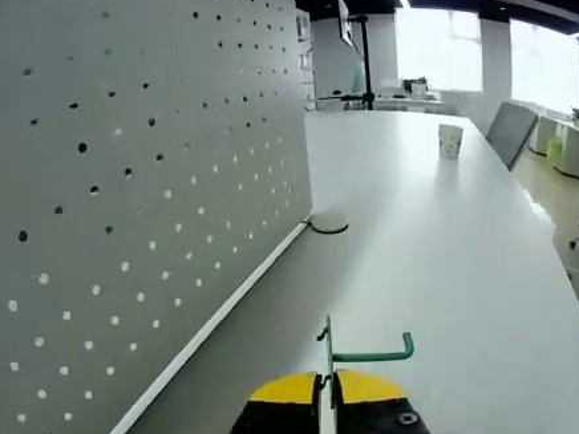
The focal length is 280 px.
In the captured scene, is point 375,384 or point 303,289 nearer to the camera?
point 375,384

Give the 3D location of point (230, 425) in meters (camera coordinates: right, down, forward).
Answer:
(-0.044, 0.136, 0.147)

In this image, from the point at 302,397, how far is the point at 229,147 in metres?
0.200

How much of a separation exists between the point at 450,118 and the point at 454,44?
4468 millimetres

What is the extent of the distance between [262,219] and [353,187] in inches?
9.75

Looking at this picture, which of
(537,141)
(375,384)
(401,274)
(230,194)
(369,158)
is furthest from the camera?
(537,141)

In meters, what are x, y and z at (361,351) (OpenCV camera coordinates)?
(0.053, 0.101, 0.191)

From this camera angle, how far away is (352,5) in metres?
4.336

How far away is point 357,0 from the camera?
413.2 cm

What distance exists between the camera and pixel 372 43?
4.721 m

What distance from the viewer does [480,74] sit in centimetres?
397.7

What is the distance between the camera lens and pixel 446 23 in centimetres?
387.5

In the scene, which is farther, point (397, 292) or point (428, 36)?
point (428, 36)

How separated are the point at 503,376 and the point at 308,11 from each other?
6.215 metres

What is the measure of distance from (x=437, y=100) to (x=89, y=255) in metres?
3.722

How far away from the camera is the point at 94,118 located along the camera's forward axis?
0.402ft

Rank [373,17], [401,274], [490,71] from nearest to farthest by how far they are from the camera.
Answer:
[401,274], [490,71], [373,17]

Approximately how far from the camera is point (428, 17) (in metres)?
4.011

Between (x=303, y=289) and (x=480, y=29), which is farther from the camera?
(x=480, y=29)

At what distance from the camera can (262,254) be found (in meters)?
0.296

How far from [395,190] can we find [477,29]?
5.892 m

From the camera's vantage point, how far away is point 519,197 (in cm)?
39.3

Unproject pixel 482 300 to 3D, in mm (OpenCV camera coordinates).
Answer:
(179, 76, 209)
